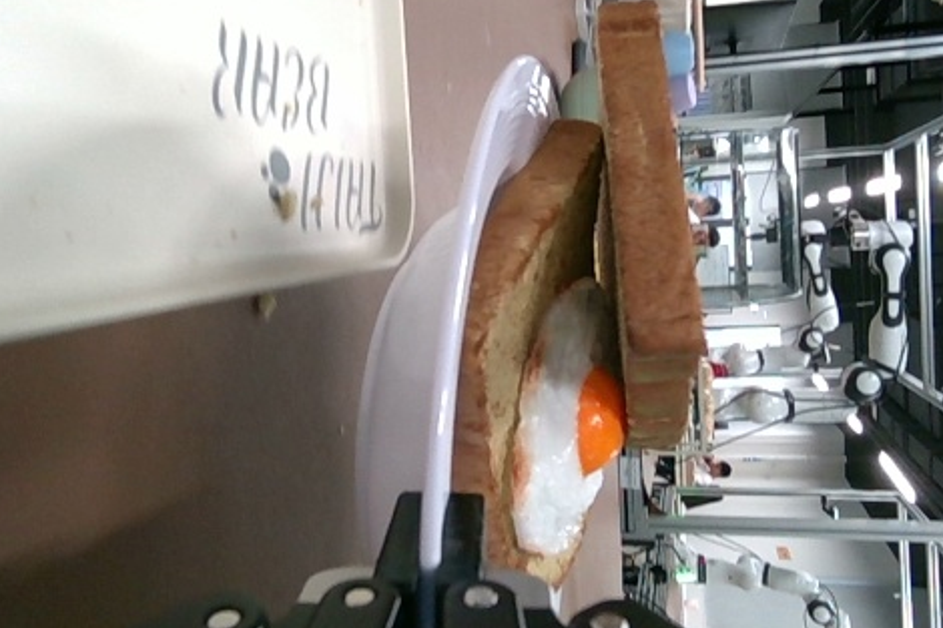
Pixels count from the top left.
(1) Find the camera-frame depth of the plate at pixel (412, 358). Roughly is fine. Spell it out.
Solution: Seventeen centimetres
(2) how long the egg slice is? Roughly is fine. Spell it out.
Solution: Seven centimetres
